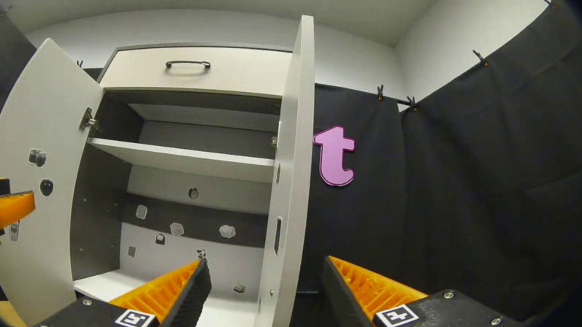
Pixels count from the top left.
Tell me which of the point at column 229, row 83 and the point at column 161, row 166 is more distant from the lens.
the point at column 161, row 166
Assess if the point at column 235, row 70 is at a larger distance from the camera than the point at column 332, row 221. (yes/no)
no
Estimate the real-world distance between the point at column 195, row 112 and the point at column 235, row 70. (in inches)
about 5.9 inches
how far away is the point at column 308, row 130 from the point at column 161, row 166
(in inches)
about 16.8 inches
State how much farther from the camera the point at column 156, row 226 is than the point at column 308, row 130. (in inches)
about 12.3 inches
The point at column 229, row 83 to the point at column 156, row 226, how far (inches)?
about 15.7 inches
I'd like the distance from the camera to the point at column 195, row 112. (in inches)
about 18.7 inches
